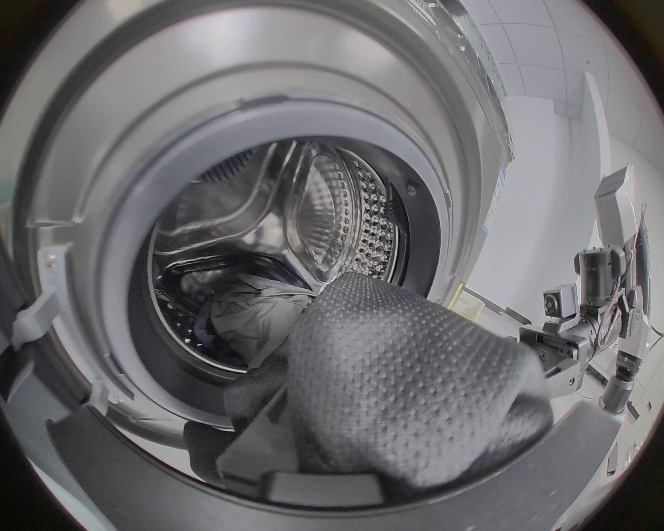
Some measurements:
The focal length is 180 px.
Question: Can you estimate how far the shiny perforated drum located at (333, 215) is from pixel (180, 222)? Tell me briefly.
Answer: About 0.35 m, straight-line.

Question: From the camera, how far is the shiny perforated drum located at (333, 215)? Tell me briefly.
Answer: The shiny perforated drum located at (333, 215) sits about 0.46 m away.

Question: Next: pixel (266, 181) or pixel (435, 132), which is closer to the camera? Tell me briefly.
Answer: It's pixel (435, 132).

